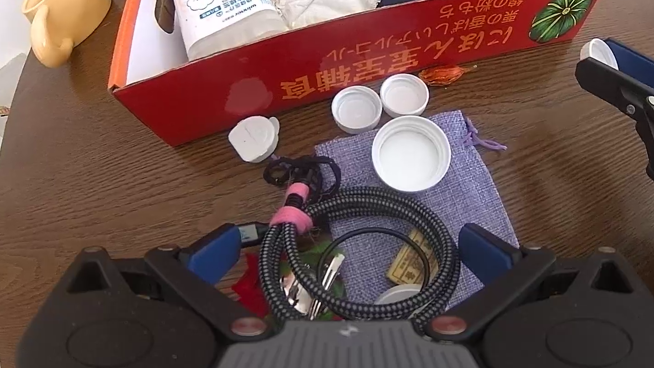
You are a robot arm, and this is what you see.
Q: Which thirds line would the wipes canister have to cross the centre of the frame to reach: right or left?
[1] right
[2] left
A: 1
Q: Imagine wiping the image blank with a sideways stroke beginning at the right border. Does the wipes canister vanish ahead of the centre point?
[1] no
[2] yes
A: 1
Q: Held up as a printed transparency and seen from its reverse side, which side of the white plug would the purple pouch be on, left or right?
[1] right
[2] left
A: 2
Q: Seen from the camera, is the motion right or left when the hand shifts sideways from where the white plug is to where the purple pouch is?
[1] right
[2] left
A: 1
